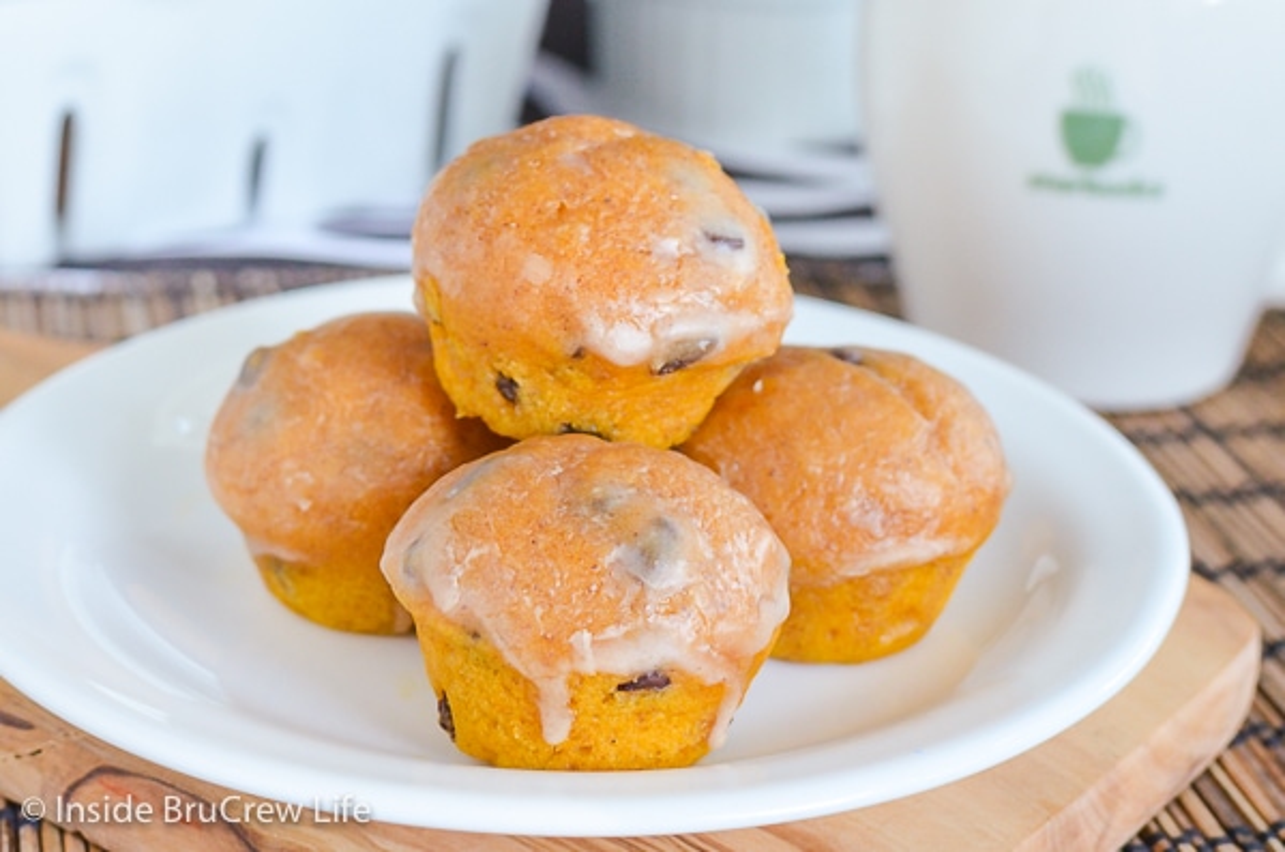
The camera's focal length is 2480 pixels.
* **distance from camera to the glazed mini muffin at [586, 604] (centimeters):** 29.5
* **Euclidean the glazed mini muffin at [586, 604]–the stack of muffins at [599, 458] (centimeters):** 2.2
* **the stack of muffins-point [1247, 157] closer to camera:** stack of muffins
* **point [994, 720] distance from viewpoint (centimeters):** 30.1
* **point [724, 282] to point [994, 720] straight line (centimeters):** 6.5
